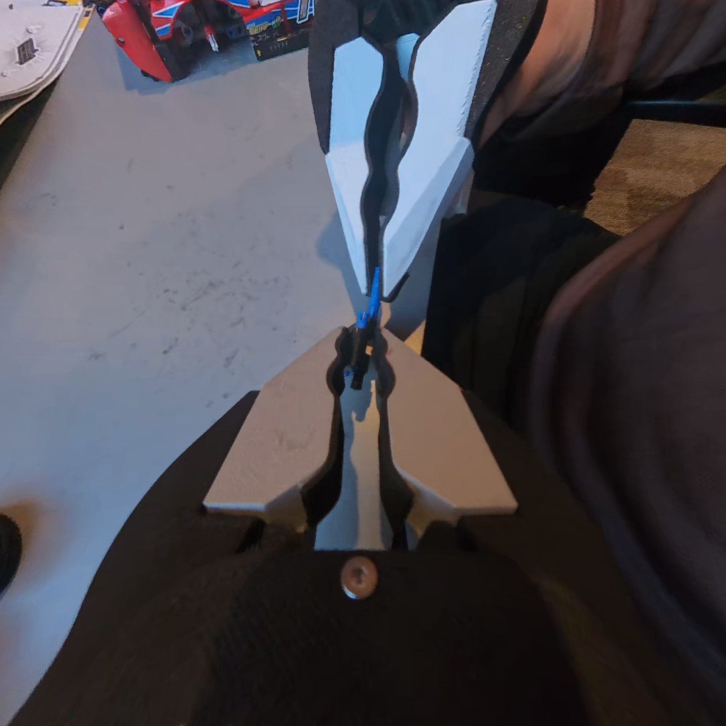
If I'm looking through this camera, how far away is the blue pin at 373,301? Use a full sentence.
=> The blue pin at 373,301 has a depth from the camera of 13.8 centimetres.
If I'm looking through this camera, how far away is the white booklet at 29,42? Use a full sentence.
=> The white booklet at 29,42 has a depth from the camera of 27.7 centimetres.
If I'm looking through this camera, how far away is the grey table at 153,231? Use a full sentence.
=> The grey table at 153,231 has a depth from the camera of 20.8 centimetres.
If I'm looking through this camera, how far away is the spot at pixel 219,258? Use a full sentence.
=> The spot at pixel 219,258 has a depth from the camera of 19.8 centimetres.
If I'm looking through this camera, how far away is the small black lego connector at 358,357? Use a full sentence.
=> The small black lego connector at 358,357 has a depth from the camera of 12.7 centimetres.
